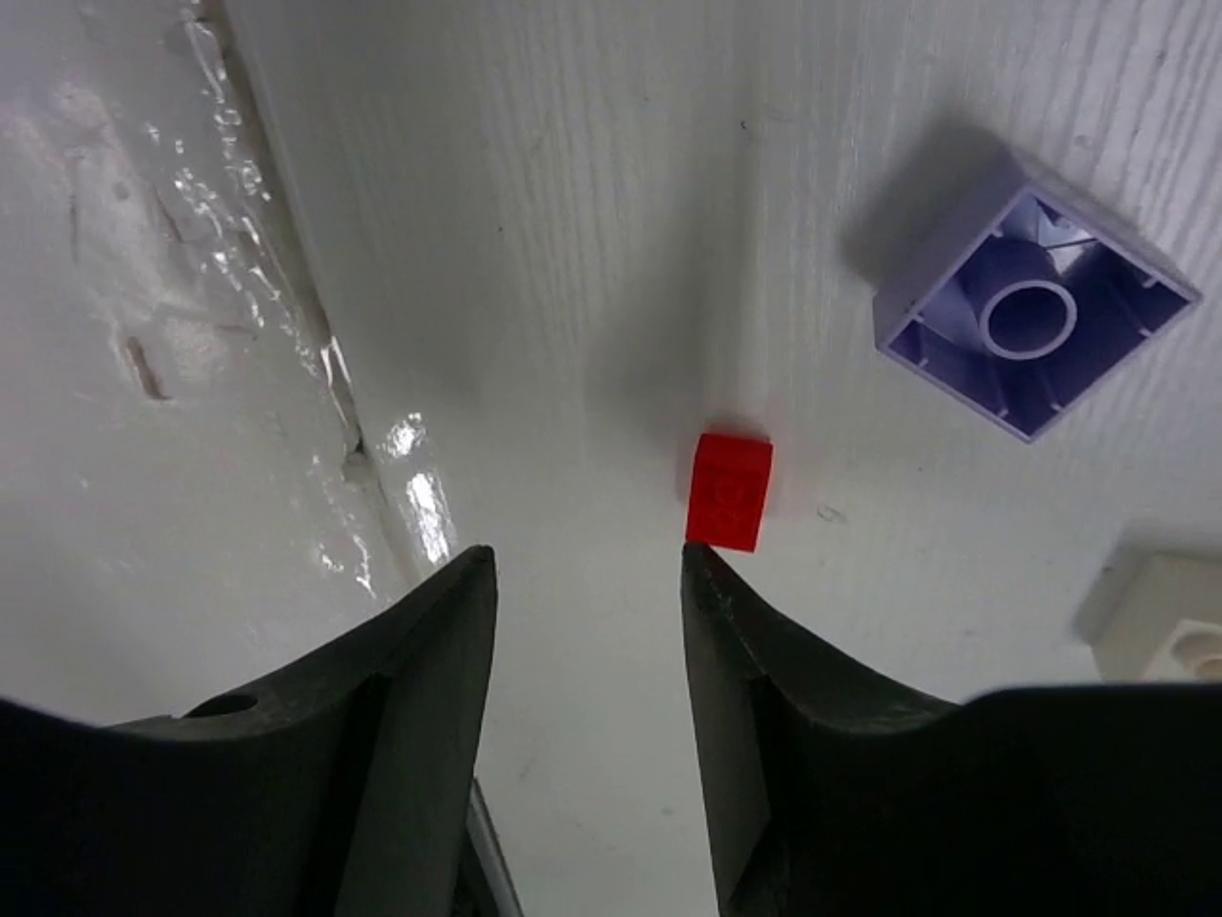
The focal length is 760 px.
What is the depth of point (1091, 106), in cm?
11.3
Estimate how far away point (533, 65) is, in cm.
12.8
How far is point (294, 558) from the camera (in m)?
0.22
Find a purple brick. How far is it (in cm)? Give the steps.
Position in the image: (1028, 295)
Opposite edges: (936, 228), (1104, 375)
Span in pixels = √((1104 − 936)² + (375 − 228)²) = 223 px
Real span ≈ 3.4 cm
Distance = focal length × real span / span in pixels = 760 × 3.4 / 223 = 11.6 cm
